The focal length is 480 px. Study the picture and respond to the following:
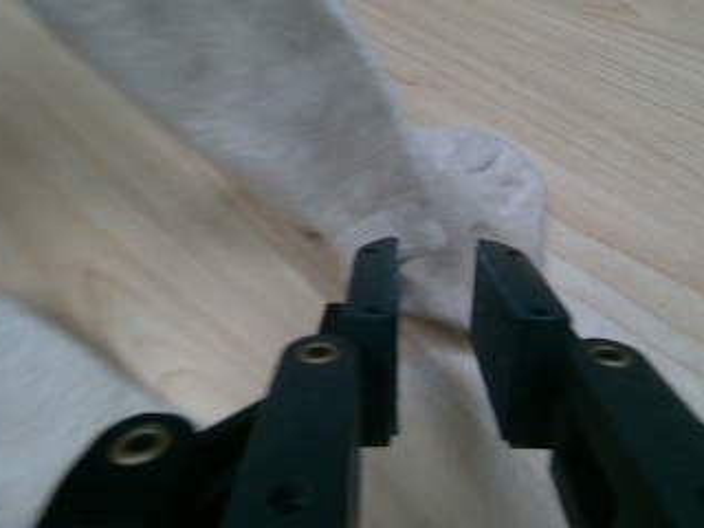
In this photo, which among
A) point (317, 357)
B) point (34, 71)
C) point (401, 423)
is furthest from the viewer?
point (34, 71)

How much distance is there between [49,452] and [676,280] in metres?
0.170

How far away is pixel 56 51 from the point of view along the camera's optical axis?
0.218 metres

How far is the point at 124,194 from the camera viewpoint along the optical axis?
0.552 feet

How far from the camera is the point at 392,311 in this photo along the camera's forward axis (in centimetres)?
7.5

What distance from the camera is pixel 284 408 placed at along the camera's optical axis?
0.058 meters

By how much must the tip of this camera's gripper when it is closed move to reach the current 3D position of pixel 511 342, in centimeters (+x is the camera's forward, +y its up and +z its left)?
(-4.1, -0.5, -0.4)

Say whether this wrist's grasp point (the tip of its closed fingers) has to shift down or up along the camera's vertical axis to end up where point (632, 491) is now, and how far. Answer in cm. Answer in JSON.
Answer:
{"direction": "down", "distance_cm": 1.6}

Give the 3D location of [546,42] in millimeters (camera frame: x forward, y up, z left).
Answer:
(185, 89, -78)

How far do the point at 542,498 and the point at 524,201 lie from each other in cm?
7.8

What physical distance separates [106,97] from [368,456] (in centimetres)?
17.1

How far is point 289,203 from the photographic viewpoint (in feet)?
0.481

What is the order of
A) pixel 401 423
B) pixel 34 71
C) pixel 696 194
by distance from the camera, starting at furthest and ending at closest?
pixel 34 71, pixel 696 194, pixel 401 423

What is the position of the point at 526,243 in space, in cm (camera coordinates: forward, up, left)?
(12.6, 0.6, -4.8)

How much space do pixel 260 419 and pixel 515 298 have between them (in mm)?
42

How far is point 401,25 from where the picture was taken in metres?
0.200

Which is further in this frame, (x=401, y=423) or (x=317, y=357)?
(x=401, y=423)

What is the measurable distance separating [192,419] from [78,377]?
0.036 m

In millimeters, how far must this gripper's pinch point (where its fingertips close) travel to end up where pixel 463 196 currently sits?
31

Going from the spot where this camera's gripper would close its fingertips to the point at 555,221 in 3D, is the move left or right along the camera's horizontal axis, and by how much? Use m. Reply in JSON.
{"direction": "right", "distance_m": 0.042}

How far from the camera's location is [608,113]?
16.1cm

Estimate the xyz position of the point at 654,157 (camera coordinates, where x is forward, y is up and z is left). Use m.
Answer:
(0.148, 0.035, -0.100)

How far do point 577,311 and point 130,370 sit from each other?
0.399 ft

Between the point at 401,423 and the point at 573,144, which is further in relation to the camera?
the point at 573,144

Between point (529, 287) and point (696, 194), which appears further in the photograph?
point (696, 194)

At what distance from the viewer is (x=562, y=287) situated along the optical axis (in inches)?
5.08

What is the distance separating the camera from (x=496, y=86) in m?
0.174
